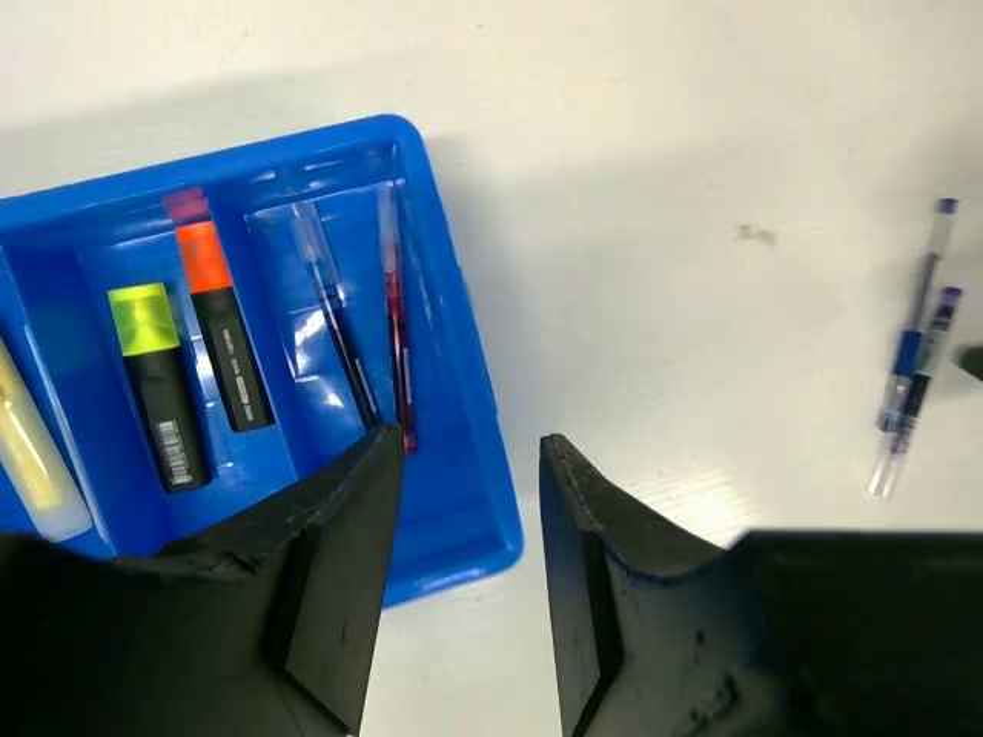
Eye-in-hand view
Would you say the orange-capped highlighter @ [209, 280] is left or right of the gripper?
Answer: left
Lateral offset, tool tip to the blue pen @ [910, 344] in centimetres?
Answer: right 26.9
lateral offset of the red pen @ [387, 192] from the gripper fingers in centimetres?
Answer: left 5.0
